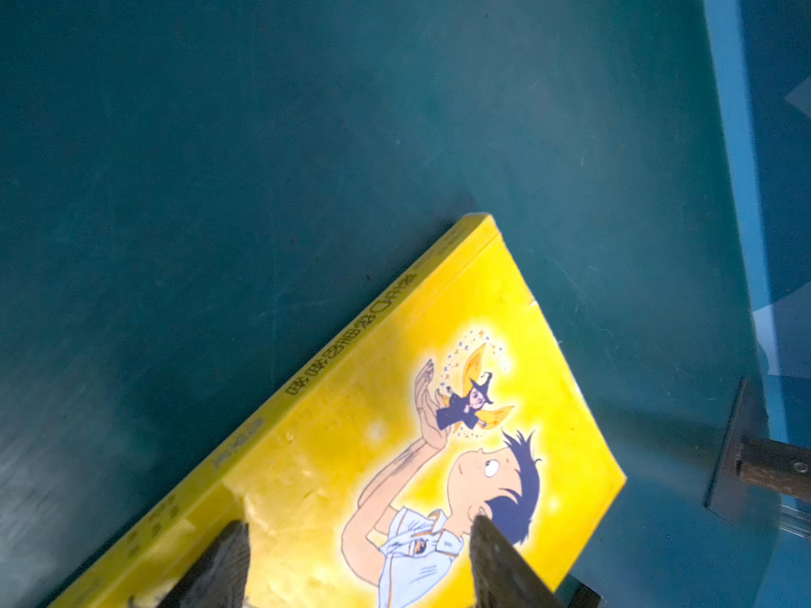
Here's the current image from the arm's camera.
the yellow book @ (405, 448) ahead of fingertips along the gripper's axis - 23 mm
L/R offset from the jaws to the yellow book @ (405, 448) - right: 15 mm
